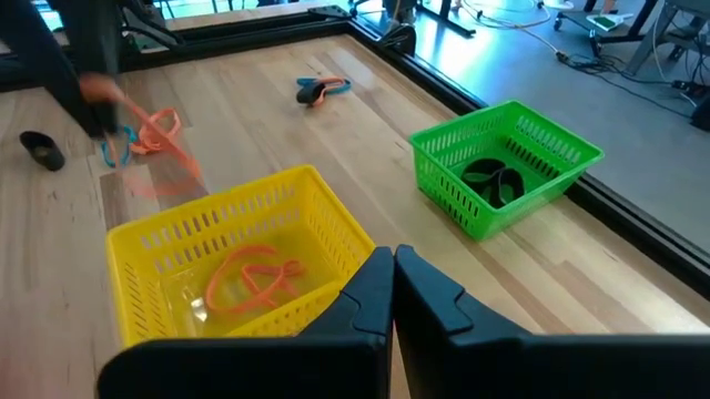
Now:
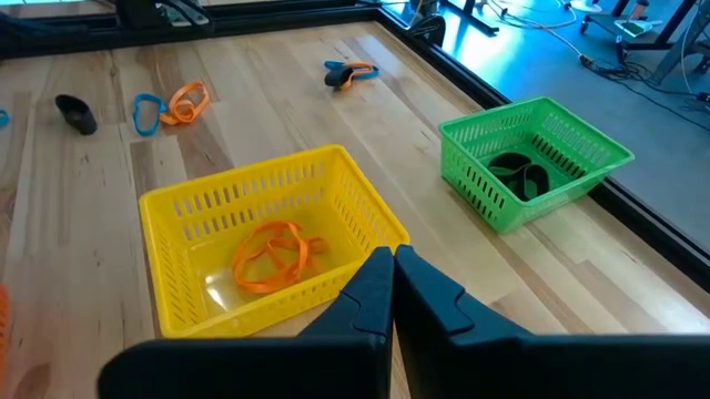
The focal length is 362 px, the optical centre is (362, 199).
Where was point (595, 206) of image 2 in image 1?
[572, 206]
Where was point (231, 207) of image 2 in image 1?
[203, 236]
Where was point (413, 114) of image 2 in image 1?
[387, 126]
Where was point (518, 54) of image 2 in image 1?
[496, 54]
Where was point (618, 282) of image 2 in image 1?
[598, 281]
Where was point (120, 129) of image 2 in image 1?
[89, 162]
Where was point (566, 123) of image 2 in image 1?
[537, 125]
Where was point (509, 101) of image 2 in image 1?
[481, 106]
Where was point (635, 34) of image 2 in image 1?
[607, 28]
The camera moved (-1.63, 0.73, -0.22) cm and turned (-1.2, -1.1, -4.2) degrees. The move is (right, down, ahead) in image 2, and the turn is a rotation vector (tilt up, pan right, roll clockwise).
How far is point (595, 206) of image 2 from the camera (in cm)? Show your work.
In image 1: (572, 206)
Lens distortion: small
Without the rotation = (572, 206) rotated by (1.2, 1.1, 4.2) degrees = (580, 214)
Shift in x = 580 - 595 = -15 px
Pixels from centre = 580 - 362 = 218 px
Depth = (focal length * move right - pixels from centre * move ahead) / shift = (362 * (-1.63) - 218 * (-0.22)) / (-15) = (-590.06 - (-47.96)) / (-15) = -542.1 / (-15) = 36.1 cm
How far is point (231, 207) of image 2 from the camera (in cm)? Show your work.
In image 1: (203, 236)
Lens distortion: small
Without the rotation = (203, 236) rotated by (1.2, 1.1, 4.2) degrees = (209, 217)
Shift in x = 209 - 231 = -22 px
Pixels from centre = 209 - 362 = -153 px
Depth = (focal length * move right - pixels from centre * move ahead) / shift = (362 * (-1.63) - (-153) * (-0.22)) / (-22) = (-590.06 - 33.66) / (-22) = -623.72 / (-22) = 28.4 cm
